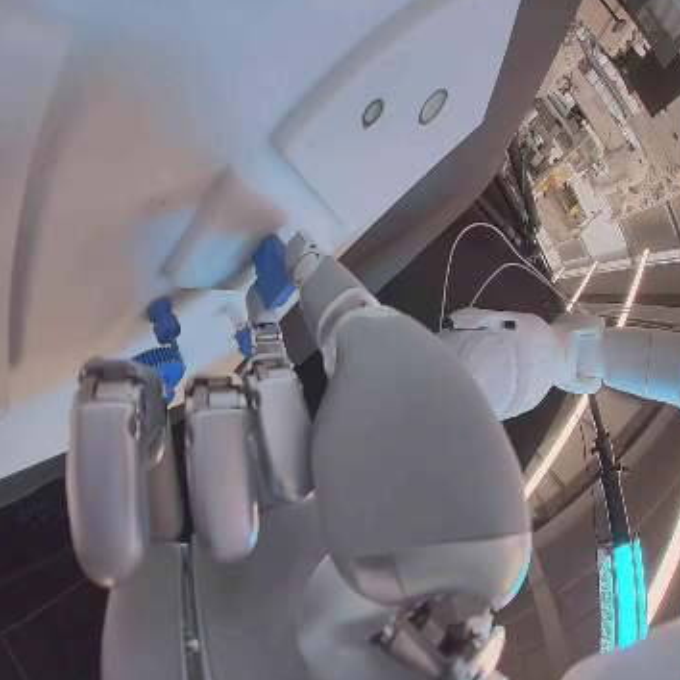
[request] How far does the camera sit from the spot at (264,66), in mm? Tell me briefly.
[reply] The z-distance from the camera to the spot at (264,66) is 62 mm.
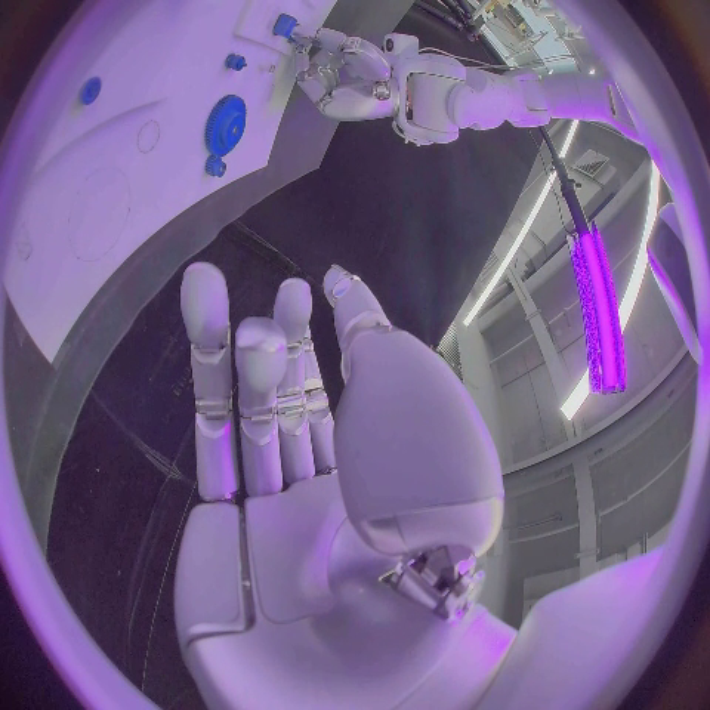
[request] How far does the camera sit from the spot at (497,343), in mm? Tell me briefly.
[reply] The z-distance from the camera to the spot at (497,343) is 2494 mm.
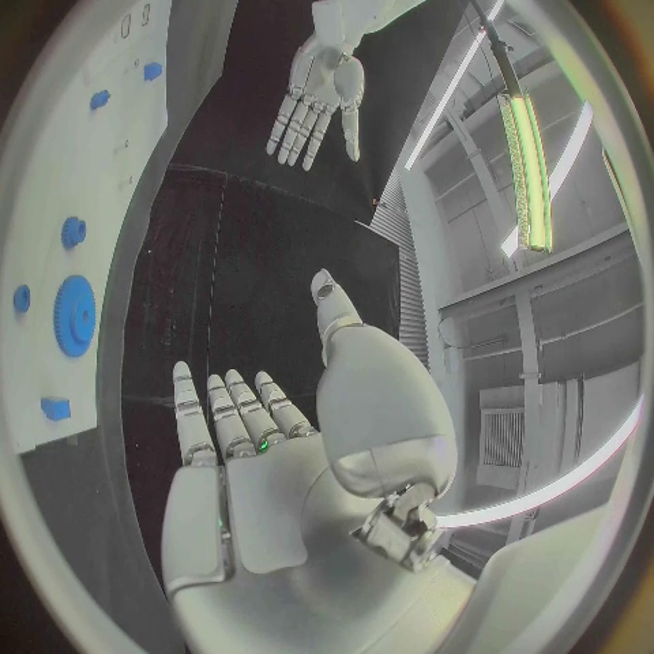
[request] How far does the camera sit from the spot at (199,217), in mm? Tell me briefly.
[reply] The z-distance from the camera to the spot at (199,217) is 656 mm.
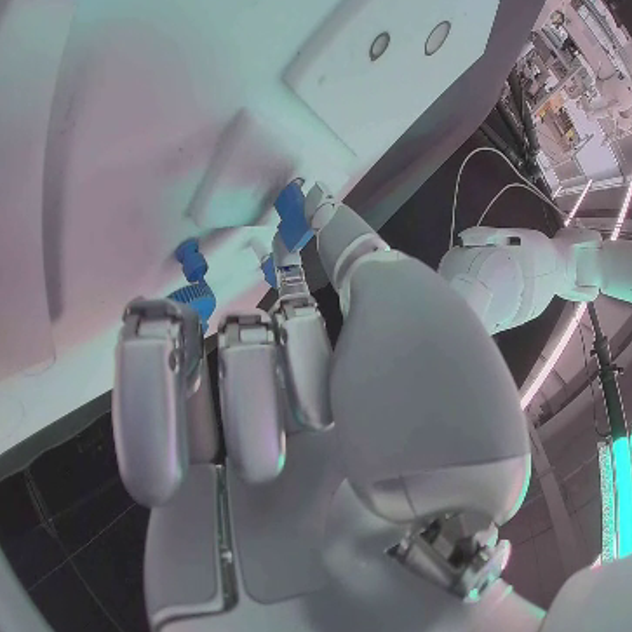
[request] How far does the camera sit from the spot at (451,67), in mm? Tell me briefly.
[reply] The z-distance from the camera to the spot at (451,67) is 123 mm.
